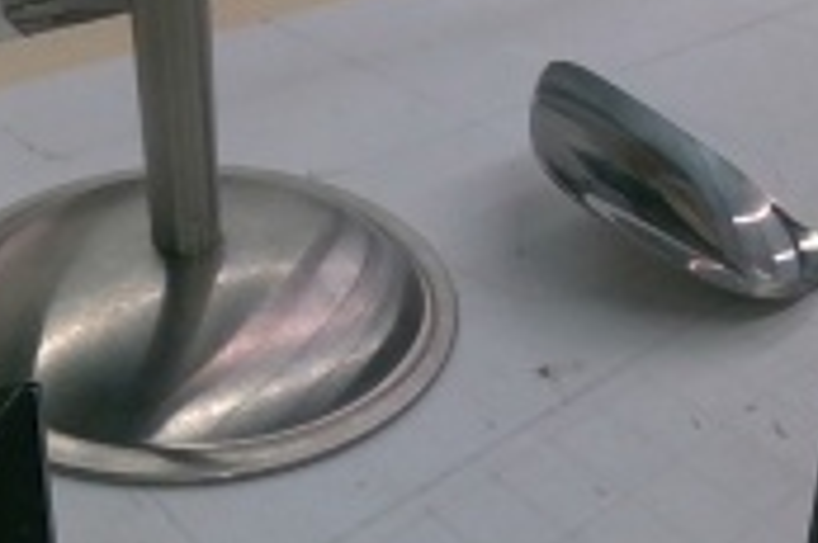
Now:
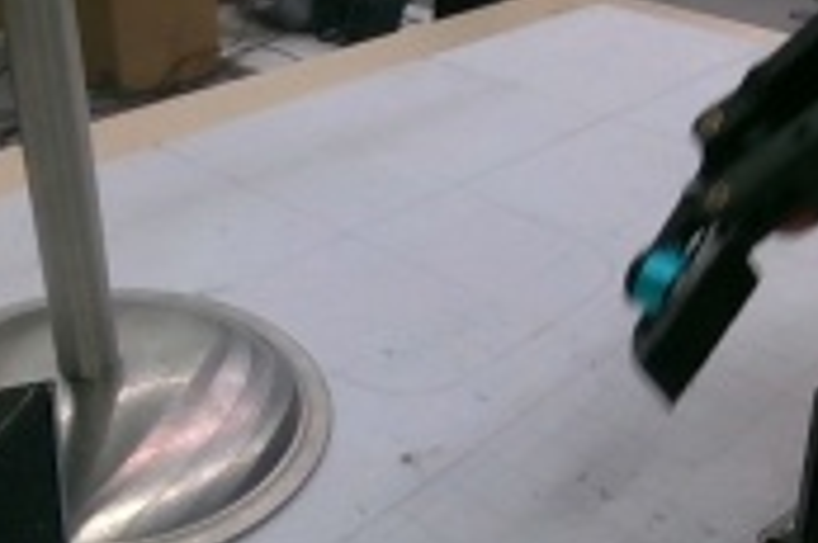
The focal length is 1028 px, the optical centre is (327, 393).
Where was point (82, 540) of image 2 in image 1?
[169, 437]
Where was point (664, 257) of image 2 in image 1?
moved
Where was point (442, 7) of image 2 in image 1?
out of view
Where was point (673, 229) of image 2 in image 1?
moved
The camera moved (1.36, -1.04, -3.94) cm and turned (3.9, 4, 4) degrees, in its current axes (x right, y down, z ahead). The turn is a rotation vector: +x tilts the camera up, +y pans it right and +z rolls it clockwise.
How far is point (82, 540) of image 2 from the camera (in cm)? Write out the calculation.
In image 1: (169, 437)
Lens distortion: small
Without the rotation = (169, 437) rotated by (-3.9, -4, -4) degrees = (100, 522)
Shift in x = 100 - 82 = 18 px
Pixels from centre = 100 - 327 = -227 px
Depth = (focal length * move right - pixels from centre * move ahead) / shift = (1028 * 1.36 - (-227) * (-3.94)) / 18 = (1398.08 - 894.38) / 18 = 503.7 / 18 = 28.0 cm
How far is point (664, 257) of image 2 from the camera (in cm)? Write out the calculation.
In image 1: it moved, so can't triangulate
Depth by eye: about 25.4 cm
